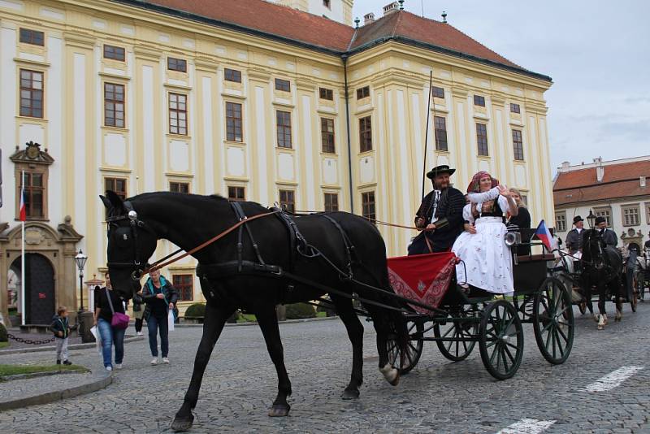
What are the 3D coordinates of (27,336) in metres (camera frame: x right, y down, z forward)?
(-10.07, 4.03, 24.17)

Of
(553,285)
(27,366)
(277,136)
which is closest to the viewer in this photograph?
(553,285)

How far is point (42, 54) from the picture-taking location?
28656 millimetres

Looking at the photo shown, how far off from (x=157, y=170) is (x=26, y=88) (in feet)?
20.4

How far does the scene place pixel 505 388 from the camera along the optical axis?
25.8 feet

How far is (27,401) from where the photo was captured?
8.76 metres

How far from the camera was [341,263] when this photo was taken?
7.86m

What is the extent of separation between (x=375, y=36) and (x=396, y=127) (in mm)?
6446

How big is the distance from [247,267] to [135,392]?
149 inches

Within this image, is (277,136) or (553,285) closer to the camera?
(553,285)

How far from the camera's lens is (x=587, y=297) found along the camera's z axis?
15344 millimetres

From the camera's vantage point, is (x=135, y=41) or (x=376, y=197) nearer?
(x=135, y=41)

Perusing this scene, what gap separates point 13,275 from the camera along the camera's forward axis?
2053 inches

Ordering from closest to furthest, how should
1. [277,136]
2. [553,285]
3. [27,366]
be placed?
[553,285]
[27,366]
[277,136]

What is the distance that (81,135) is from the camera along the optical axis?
29.4 meters

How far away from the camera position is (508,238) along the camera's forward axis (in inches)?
355

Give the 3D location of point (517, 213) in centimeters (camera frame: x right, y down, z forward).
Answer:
(251, -5, 934)

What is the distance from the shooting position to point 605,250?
1527 centimetres

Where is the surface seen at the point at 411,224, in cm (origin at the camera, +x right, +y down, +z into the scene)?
(443, 39, 3656)

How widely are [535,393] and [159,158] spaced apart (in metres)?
26.2

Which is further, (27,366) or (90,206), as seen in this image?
(90,206)

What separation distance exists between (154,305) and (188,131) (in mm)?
19898

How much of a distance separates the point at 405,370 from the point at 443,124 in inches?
1235
